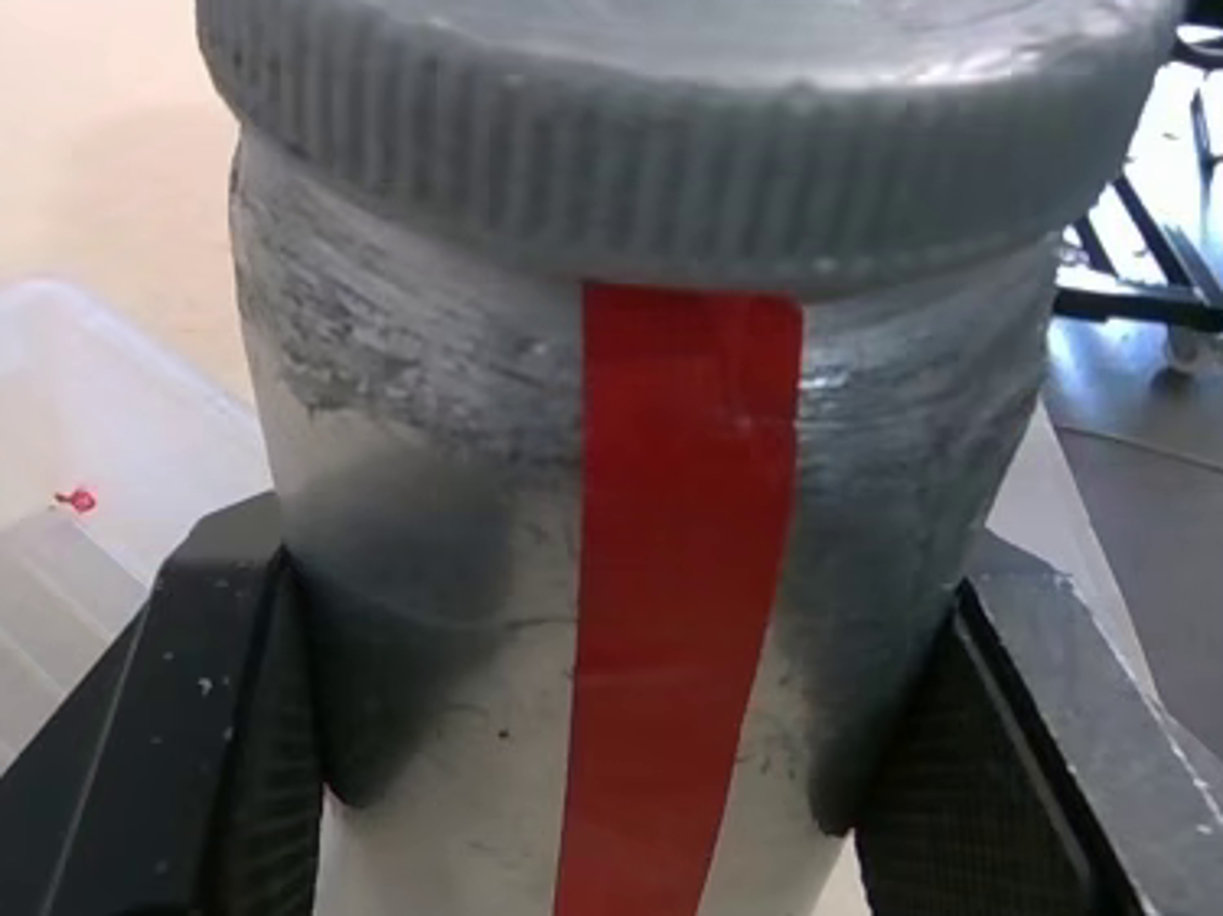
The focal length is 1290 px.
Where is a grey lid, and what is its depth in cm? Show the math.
Position in the image: (608, 8)
Opposite edges: (200, 14), (1175, 14)
Span in the image = 1175 - 200 = 975 px
Actual span ~ 4.5 cm
Distance from the camera = focal length * actual span / span in the image = 1290 * 4.5 / 975 = 6.0 cm
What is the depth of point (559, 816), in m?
0.07
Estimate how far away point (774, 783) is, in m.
0.07
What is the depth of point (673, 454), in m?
0.06
